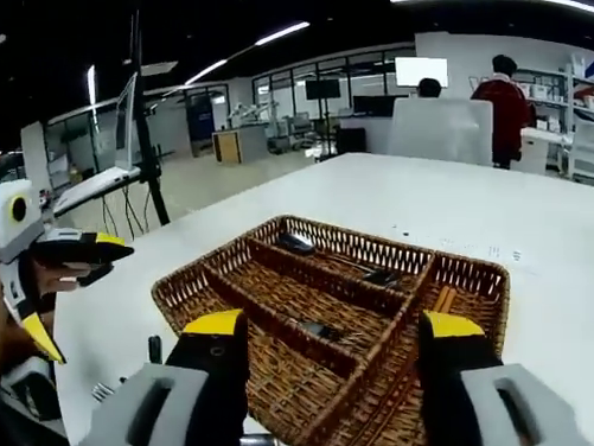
Report the depth value at the basket at 190,287. Answer in a sentence.
Answer: The basket at 190,287 is at a depth of 1.0 ft.
The point at 527,177 closer than 1 ft to the lens? Reply YES or NO.
Answer: NO
Camera distance of the point at 307,135? Answer in a sentence.
Answer: The distance from the camera to the point at 307,135 is 16.1 ft.
What's the distance to the point at 506,151 from the camera position? Answer in a sentence.
Answer: From the lens, the point at 506,151 is about 4.5 ft away.
What's the range from the camera to the point at 161,113? Answer in a sentence.
Answer: The point at 161,113 sits 16.3 ft from the camera.
What's the length of the vector from the point at 527,177 to the basket at 190,287? Answer in a sentence.
Answer: The point at 527,177 and the basket at 190,287 sit about 3.1 ft from each other.
If I drew a straight line from the point at 275,135 to the point at 279,157, how long would it be? Answer in a sentence.
Answer: The point at 275,135 and the point at 279,157 sit about 1.9 ft from each other.
